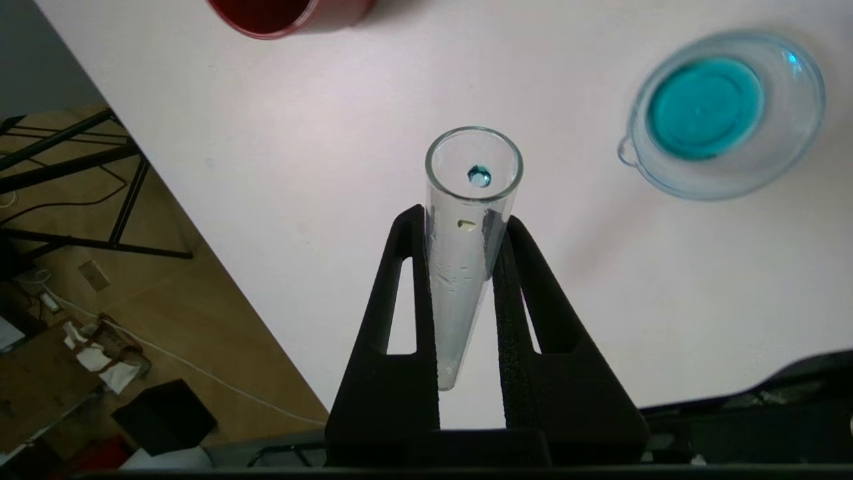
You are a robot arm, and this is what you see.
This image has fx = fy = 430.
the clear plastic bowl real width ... 102 mm
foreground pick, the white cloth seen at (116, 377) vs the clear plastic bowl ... The clear plastic bowl
